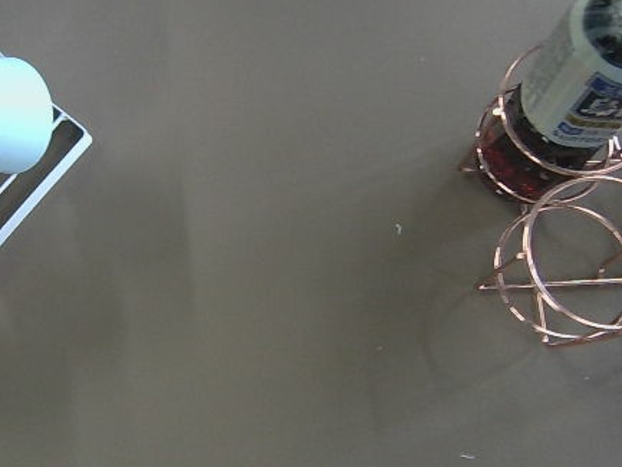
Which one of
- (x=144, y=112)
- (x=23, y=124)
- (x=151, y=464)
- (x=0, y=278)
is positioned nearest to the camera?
(x=23, y=124)

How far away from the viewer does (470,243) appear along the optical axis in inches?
19.47

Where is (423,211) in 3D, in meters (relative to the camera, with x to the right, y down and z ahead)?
(0.082, -0.016, 0.500)

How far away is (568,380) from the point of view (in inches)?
18.62

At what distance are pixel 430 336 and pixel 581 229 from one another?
0.445ft

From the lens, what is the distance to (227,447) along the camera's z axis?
0.458 m

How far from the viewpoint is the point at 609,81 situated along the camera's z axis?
33.9cm

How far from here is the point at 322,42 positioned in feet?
1.746

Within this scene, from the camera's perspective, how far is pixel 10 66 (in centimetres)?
39.6

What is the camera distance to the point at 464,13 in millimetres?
538

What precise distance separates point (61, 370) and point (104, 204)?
126 mm

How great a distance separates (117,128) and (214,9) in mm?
127

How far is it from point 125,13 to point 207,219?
19.0 cm

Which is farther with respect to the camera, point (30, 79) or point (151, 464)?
point (151, 464)

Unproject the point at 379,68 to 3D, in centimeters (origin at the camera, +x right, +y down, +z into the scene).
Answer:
(5.3, -12.9, 52.7)

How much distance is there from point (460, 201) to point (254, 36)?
207 mm

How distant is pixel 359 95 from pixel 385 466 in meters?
0.272

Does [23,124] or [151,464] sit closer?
[23,124]

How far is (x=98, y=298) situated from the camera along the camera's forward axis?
48.1cm

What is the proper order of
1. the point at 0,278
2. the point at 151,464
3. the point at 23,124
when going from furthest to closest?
the point at 0,278 → the point at 151,464 → the point at 23,124

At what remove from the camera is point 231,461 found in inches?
17.95

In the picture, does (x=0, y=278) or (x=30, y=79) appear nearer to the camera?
(x=30, y=79)

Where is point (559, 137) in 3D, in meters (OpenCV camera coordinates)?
(0.141, -0.055, 0.393)
